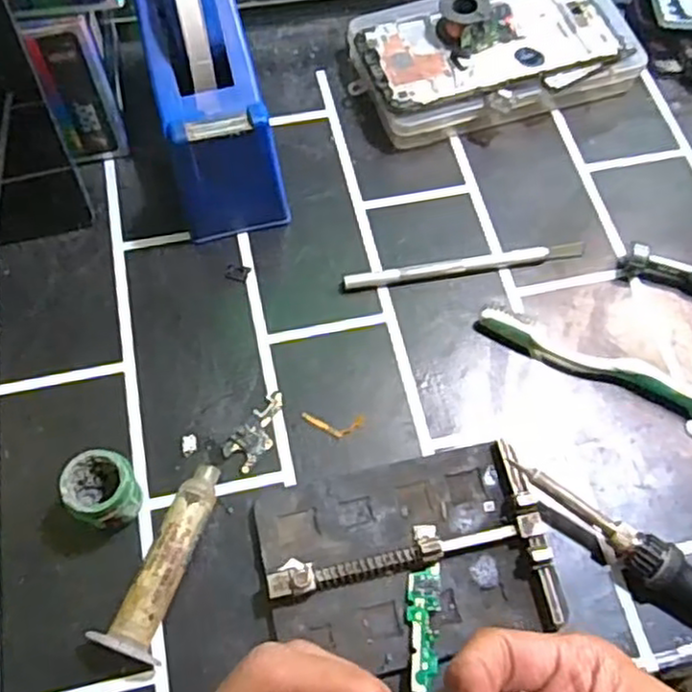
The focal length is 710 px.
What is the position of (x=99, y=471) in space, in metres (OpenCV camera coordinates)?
(-0.113, 0.058, 0.327)

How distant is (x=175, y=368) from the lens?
1.222 ft

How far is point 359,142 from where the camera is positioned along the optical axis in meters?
0.443

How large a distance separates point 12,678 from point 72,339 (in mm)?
163

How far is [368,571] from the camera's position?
31.6cm

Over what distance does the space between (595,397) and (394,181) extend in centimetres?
17.2

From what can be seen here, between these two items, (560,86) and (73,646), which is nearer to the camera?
(73,646)

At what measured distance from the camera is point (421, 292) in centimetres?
39.6

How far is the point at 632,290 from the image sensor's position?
1.313 feet

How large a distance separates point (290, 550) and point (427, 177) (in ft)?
0.773

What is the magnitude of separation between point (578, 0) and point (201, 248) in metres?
0.287

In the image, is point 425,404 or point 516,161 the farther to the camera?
point 516,161

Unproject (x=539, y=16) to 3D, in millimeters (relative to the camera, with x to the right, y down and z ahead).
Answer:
(122, -207, 449)

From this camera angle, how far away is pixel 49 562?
0.329 meters

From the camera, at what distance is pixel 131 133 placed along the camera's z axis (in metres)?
0.432

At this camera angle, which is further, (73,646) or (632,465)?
(632,465)

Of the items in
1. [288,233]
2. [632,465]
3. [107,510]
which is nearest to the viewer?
[107,510]

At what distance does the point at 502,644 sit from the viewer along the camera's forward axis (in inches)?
8.86

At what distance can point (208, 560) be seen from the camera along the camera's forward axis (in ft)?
1.089

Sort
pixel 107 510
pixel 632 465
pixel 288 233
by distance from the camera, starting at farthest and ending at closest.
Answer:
pixel 288 233
pixel 632 465
pixel 107 510

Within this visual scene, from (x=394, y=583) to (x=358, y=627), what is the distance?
2.5 centimetres

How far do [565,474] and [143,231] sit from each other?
0.874 ft

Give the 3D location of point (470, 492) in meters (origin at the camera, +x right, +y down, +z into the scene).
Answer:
(0.060, 0.070, 0.341)
